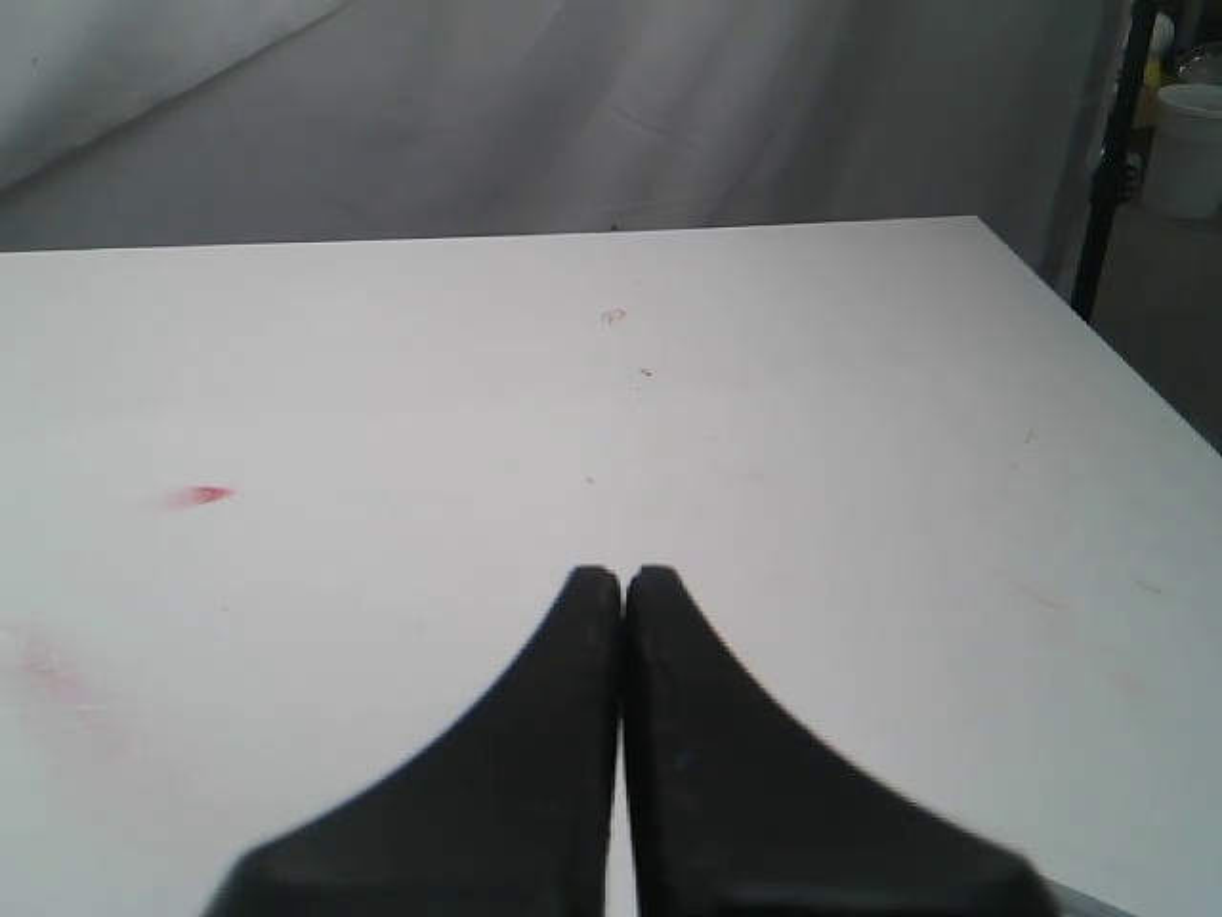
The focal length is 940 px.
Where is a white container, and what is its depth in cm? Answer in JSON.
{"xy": [1186, 157], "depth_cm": 243.0}
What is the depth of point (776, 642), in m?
0.353
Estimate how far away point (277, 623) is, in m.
0.364
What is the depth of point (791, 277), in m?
0.613
